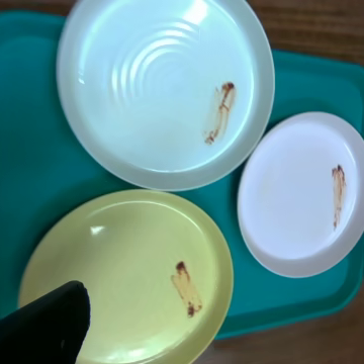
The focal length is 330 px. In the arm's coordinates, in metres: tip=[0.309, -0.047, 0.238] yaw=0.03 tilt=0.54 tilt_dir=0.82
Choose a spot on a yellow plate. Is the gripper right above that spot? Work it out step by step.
Yellow plate: at (124, 273)
Spot straight below the gripper: (136, 200)
Error right in the image ≈ -0.010 m
Error up in the image ≈ -0.070 m
Image right, in the arm's axes = (cos(yaw), sin(yaw)) = (cos(0.03), sin(0.03)) = (1.000, 0.030)
Image up, in the arm's axes = (-sin(yaw), cos(yaw)) = (-0.030, 1.000)
Move = error right · image right + error up · image up = -0.010 · (1.000, 0.030) + (-0.070) · (-0.030, 1.000) = (-0.008, -0.070) m
New position = tip + move = (0.309, -0.047) + (-0.008, -0.070) = (0.301, -0.117) m
Distance to move = √((-0.008)² + (-0.070)²) = 0.070 m
Lined up (within 0.02 m)? 0.070 ≥ 0.02, so no
